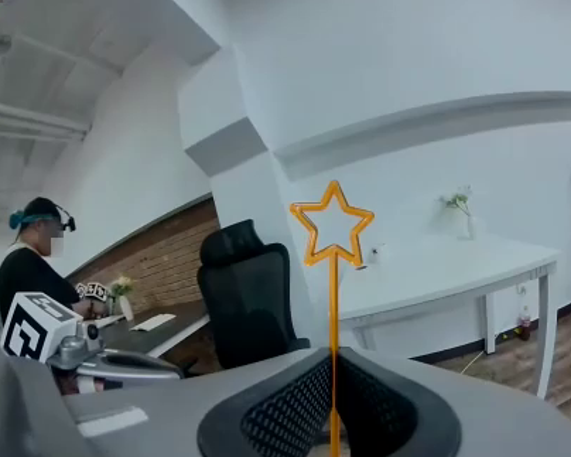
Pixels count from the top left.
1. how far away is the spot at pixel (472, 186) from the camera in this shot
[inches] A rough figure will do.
34
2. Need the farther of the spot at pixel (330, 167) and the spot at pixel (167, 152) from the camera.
spot at pixel (167, 152)
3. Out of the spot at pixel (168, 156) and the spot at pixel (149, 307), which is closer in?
spot at pixel (168, 156)
